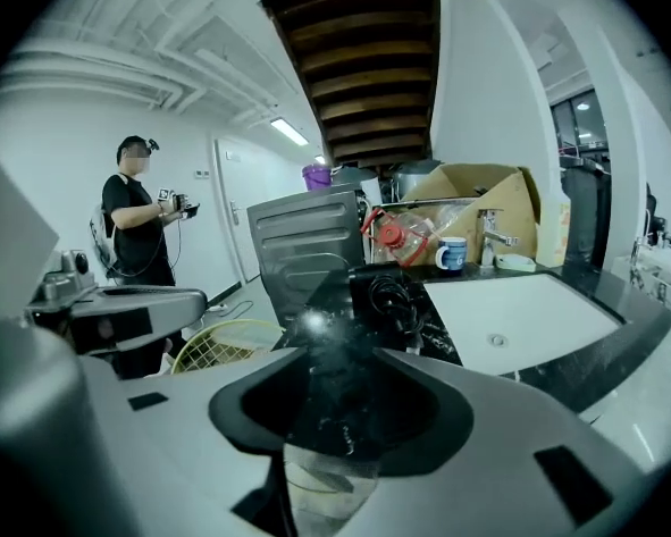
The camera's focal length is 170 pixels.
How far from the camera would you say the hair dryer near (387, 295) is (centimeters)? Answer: Somewhere near 28.8cm.
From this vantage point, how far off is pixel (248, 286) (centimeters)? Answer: It's about 221.4cm away.
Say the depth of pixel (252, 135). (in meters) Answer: That's 2.255m.
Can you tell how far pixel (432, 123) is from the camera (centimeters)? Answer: The depth is 141.4cm.
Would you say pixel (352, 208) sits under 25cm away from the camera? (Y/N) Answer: N
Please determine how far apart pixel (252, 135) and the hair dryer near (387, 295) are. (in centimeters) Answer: Estimated: 333.3cm.
